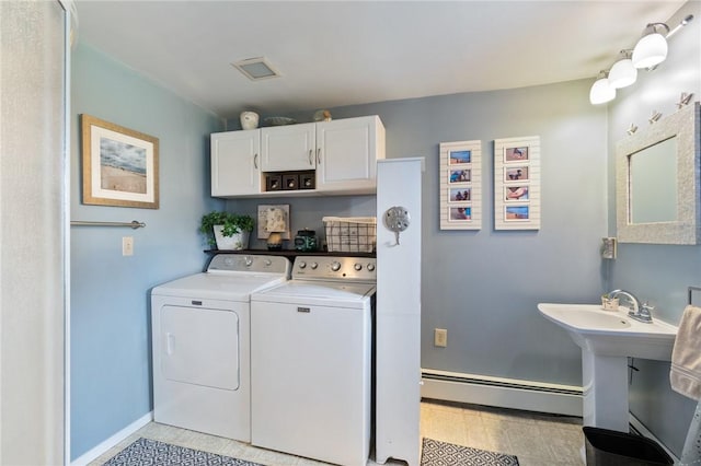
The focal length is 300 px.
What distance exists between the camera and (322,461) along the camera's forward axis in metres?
1.67

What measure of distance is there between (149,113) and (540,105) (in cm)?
269

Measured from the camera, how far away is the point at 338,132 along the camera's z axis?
2.18 metres

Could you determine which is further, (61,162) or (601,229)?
(601,229)

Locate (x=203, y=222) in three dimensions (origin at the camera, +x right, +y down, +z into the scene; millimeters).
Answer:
(-1208, -85, 2479)

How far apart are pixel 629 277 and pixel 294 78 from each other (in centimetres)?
246

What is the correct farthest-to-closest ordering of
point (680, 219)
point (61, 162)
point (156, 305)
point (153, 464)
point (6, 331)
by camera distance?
1. point (156, 305)
2. point (153, 464)
3. point (680, 219)
4. point (61, 162)
5. point (6, 331)

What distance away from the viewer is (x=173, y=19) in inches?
57.8

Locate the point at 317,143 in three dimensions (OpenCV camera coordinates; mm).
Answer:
(-247, -660, 2236)

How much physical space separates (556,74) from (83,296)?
125 inches

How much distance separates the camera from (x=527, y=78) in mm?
2035

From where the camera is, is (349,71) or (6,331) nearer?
(6,331)

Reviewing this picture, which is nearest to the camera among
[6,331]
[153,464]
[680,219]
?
[6,331]

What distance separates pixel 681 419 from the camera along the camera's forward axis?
1.47 metres

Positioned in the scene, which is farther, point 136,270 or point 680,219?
point 136,270

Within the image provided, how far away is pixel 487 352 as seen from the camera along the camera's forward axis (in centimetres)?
222

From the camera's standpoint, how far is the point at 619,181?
1863 mm

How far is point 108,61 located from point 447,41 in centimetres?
195

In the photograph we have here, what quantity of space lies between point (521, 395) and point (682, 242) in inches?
53.7

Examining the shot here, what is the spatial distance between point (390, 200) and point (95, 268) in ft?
5.60

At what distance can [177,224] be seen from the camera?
2264 millimetres

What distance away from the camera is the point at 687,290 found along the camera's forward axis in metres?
1.42

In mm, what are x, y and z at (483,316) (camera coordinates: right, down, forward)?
(983, 619, 2232)
